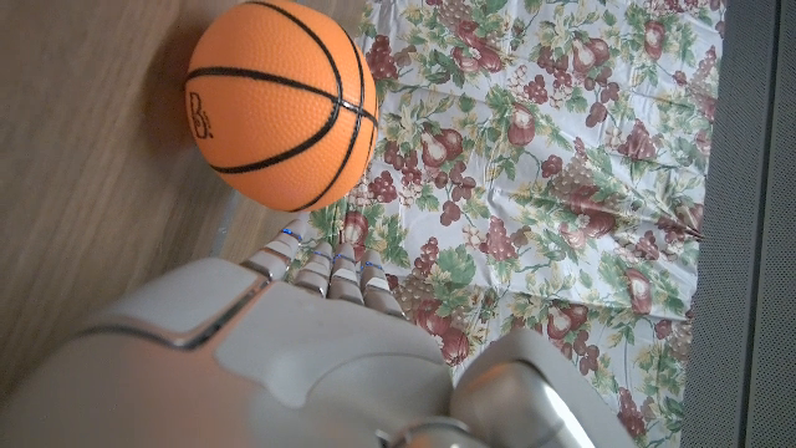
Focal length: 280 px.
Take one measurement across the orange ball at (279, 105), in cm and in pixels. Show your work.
True size ≈ 9.7 cm
Edges: (187, 105), (377, 105)
Size in pixels = 377 - 187 = 190 px
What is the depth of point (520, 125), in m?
0.56
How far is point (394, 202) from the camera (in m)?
0.54
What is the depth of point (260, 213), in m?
0.32
